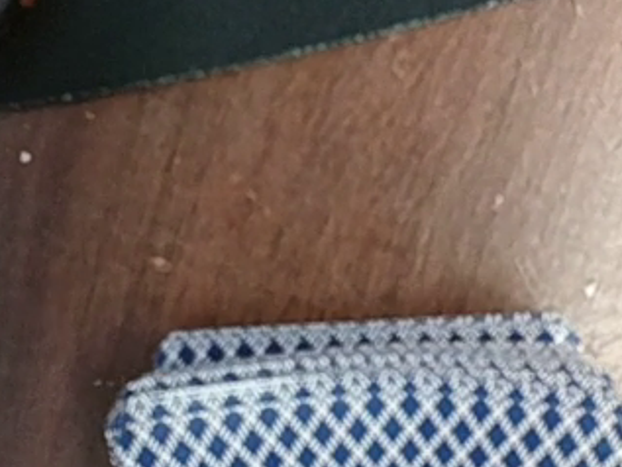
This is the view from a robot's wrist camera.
1. depth from camera for the point at column 99, row 354
10.0 cm
2. Estimate the camera's range to the point at column 157, row 263.
9.7 cm
3. Which of the point at column 212, row 424 and the point at column 397, row 265 is the camera farther from?
the point at column 397, row 265
4. Please estimate how far the point at column 114, row 193 lies from the point at column 132, row 208.
0.4 cm
5. Determine whether the point at column 159, row 75 is located at a distance greater than 4.3 cm from the camera.
yes
6. How far away from the viewer does the point at column 132, row 208 sit?
9.6 cm
7. Tell me the distance from the camera to the point at column 114, row 193.
9.6 cm
